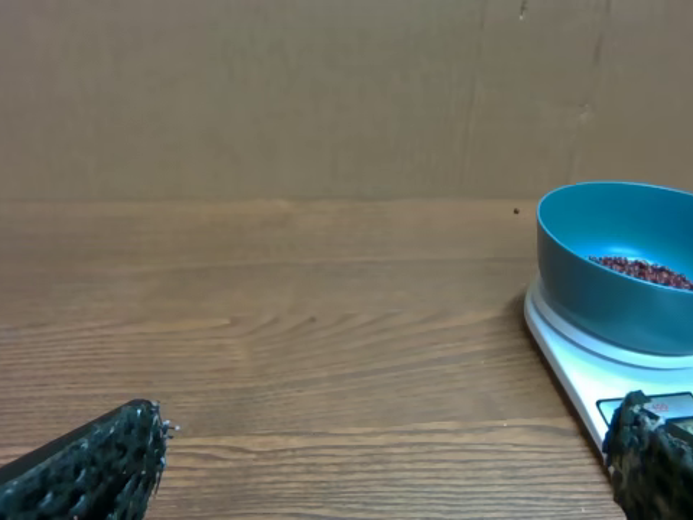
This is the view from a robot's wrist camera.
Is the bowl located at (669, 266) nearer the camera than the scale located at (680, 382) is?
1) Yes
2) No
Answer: 2
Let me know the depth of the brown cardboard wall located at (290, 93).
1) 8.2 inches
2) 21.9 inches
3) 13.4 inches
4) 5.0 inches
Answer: 2
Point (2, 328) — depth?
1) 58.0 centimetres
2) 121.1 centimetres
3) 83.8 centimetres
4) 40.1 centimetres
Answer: 4
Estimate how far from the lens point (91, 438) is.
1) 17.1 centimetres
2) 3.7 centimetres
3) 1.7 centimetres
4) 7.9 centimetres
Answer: 4
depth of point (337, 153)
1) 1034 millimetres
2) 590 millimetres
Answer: 2
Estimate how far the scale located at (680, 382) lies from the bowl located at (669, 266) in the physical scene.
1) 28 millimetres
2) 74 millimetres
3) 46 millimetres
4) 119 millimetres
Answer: 4
